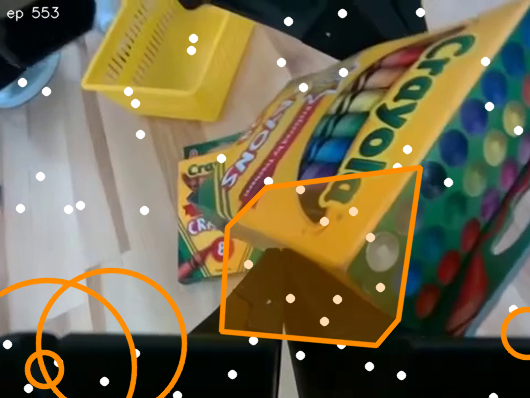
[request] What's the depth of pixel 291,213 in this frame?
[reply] 9.2 cm from the camera.
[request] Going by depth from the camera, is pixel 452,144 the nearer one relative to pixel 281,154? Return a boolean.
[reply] true
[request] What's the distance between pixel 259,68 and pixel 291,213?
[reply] Roughly 26.0 cm in a straight line.
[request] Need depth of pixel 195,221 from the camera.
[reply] Maybe 26.8 cm.
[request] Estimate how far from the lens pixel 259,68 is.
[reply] Maybe 32.2 cm.
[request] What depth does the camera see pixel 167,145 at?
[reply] It's roughly 31.3 cm from the lens.
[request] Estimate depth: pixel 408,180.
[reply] Estimated at 7.7 cm.
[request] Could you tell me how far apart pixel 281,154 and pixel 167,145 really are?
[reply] approx 22.5 cm
